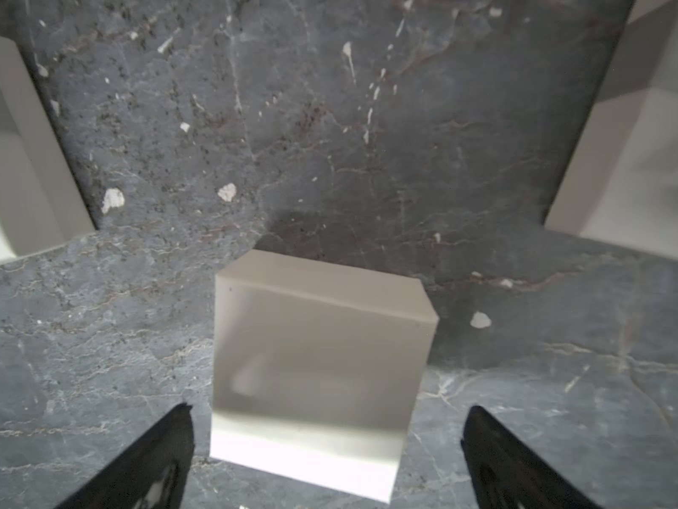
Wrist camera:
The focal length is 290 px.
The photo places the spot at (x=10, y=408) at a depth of 157 mm.
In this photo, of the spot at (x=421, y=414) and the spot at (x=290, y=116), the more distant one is the spot at (x=421, y=414).
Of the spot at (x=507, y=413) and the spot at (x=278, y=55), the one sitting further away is the spot at (x=507, y=413).
